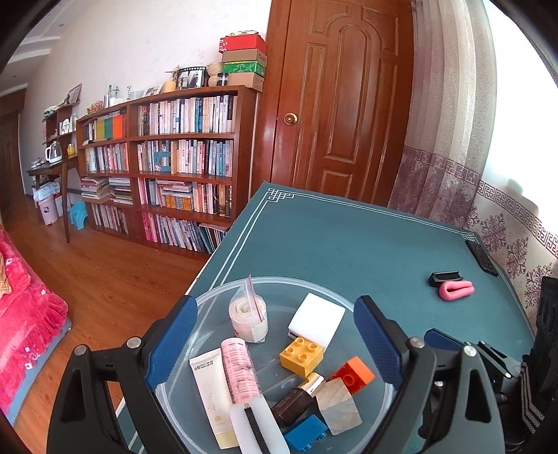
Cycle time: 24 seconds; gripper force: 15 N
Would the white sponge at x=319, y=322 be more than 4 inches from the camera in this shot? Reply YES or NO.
YES

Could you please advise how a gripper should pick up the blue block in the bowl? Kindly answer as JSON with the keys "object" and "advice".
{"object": "blue block", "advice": "Approach from above, grip opposite sides gently, and lift straight up without disturbing the neighbouring items."}

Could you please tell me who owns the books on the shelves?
Sorry, the photo can't show that.

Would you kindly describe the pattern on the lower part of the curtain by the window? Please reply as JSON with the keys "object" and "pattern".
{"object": "curtain", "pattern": "dark floral or plant-like motifs below a decorative band"}

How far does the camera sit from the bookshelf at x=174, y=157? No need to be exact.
about 44 inches

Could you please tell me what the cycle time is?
24 seconds

